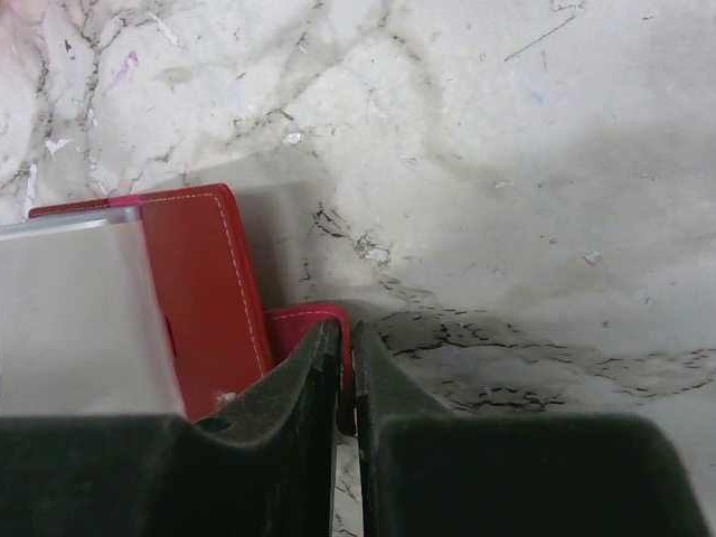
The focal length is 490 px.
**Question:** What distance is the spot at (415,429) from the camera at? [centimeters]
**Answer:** About 3.3cm from the camera.

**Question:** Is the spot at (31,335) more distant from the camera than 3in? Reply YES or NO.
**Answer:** YES

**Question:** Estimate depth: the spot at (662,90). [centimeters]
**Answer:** Maybe 10.2cm.

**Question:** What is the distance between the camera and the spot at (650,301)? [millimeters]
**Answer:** The spot at (650,301) sits about 114mm away.

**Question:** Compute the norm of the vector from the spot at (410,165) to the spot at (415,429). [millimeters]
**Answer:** They're about 110mm apart.

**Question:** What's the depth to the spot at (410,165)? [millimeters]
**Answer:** Close to 135mm.

